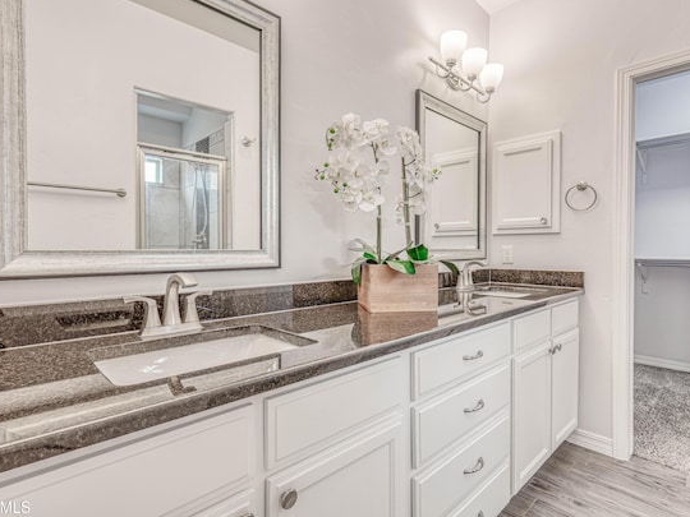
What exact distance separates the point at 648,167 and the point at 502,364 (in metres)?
2.98

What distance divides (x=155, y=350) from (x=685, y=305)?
12.7ft

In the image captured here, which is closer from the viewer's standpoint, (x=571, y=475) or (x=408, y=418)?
(x=408, y=418)

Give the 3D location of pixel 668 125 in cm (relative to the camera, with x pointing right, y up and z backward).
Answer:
(261, 107, -311)

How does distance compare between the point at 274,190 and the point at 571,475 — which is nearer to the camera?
the point at 274,190

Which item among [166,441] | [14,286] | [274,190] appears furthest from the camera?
[274,190]

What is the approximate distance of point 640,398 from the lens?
8.61 feet

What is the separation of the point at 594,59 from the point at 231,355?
7.57ft

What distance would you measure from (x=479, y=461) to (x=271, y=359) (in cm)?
91

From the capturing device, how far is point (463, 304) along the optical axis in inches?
59.5

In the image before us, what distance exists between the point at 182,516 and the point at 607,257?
7.02 feet

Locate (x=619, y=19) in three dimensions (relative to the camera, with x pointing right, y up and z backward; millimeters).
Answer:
(1396, 1215, -1968)

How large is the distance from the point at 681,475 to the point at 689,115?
272cm

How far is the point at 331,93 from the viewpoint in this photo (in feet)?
5.08

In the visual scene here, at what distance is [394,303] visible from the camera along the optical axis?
1.31 m

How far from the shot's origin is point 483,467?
51.1 inches

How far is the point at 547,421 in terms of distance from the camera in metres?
1.71

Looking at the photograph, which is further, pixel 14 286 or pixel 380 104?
pixel 380 104

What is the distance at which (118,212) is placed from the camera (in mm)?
1039

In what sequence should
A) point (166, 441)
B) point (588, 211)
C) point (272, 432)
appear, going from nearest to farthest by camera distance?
1. point (166, 441)
2. point (272, 432)
3. point (588, 211)

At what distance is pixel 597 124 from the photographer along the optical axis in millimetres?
2012

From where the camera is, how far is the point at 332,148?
1433 millimetres

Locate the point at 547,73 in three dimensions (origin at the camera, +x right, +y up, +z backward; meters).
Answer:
(1.15, 1.05, -2.20)
